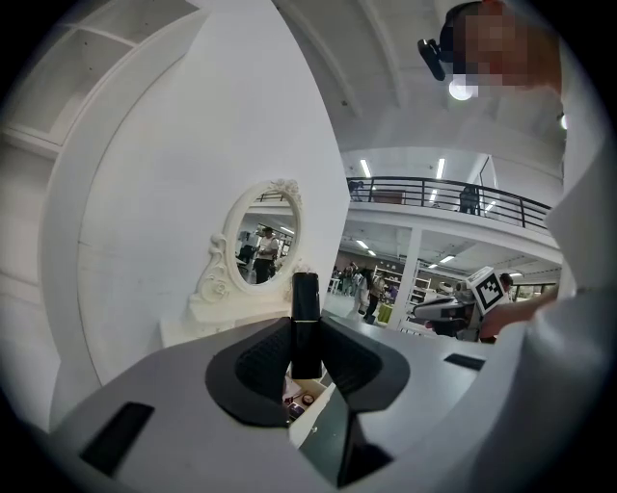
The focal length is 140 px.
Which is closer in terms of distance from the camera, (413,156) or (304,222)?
(304,222)

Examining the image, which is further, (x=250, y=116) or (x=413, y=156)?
(x=413, y=156)

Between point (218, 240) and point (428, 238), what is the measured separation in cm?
401.0

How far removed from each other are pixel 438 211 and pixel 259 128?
352.7 cm

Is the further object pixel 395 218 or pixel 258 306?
pixel 395 218

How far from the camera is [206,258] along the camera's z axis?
558mm

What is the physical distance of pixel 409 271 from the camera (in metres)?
2.571

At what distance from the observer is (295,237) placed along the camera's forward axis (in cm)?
100.7

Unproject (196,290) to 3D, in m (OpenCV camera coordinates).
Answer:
(-0.479, 0.188, 0.530)

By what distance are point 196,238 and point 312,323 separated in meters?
0.619

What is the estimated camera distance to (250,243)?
0.735 metres

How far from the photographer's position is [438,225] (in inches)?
94.41

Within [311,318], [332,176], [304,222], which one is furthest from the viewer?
[332,176]

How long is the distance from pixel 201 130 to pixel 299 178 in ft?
2.034

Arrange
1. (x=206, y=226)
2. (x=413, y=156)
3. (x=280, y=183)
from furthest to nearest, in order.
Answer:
1. (x=413, y=156)
2. (x=280, y=183)
3. (x=206, y=226)

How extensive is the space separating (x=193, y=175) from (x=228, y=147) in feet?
0.668

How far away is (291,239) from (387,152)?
180.54 inches

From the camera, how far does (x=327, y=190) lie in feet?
4.007

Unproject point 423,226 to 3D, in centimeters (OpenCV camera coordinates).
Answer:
(245.5, -42.8, 256.3)

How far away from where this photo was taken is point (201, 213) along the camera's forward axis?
50.7 cm

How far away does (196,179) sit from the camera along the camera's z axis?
46.2cm

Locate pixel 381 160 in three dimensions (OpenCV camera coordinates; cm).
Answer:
(234.7, -274.1, 389.5)

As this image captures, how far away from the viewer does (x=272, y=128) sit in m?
0.659
